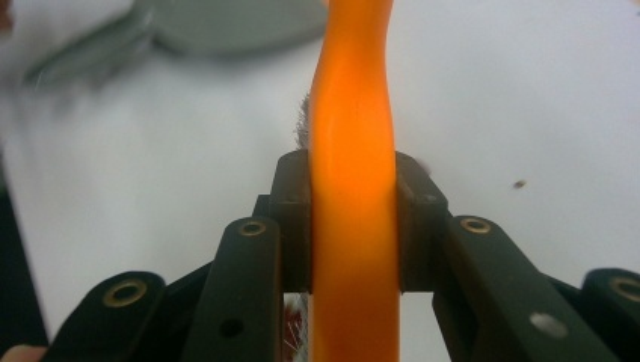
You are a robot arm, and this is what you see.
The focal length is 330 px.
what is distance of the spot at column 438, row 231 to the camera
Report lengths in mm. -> 76 mm
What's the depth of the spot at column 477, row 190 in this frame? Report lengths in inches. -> 8.7 in
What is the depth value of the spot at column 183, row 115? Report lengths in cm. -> 26.8 cm
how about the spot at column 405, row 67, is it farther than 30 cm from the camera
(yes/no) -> No
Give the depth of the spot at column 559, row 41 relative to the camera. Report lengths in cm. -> 25.1 cm
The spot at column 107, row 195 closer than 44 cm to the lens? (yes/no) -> Yes
